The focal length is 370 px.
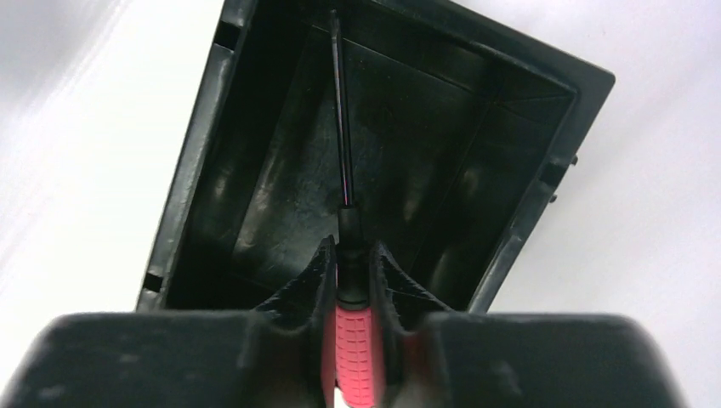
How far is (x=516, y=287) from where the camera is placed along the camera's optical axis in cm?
21.3

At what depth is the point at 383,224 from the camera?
0.204 m

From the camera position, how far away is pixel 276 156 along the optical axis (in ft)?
0.641

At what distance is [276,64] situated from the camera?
153mm

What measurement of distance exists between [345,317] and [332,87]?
116 mm

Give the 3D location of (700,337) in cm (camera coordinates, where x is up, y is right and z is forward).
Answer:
(-7.9, 20.6, 22.0)

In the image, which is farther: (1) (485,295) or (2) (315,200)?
(2) (315,200)

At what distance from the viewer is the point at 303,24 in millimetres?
171

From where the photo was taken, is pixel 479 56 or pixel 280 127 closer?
pixel 479 56

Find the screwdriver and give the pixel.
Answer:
[353, 348]

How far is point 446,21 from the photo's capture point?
11.7 cm

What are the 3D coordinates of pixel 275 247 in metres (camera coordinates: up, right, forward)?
(-0.024, -0.047, 0.208)

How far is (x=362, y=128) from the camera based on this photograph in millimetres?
191

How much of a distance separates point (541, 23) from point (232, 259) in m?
0.203

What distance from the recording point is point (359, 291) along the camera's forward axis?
0.130 m

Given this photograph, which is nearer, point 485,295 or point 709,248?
point 485,295

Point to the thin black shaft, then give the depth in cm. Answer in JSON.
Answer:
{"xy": [342, 110], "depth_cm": 13.0}

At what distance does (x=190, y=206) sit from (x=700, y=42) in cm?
24.5

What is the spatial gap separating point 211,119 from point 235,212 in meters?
0.071
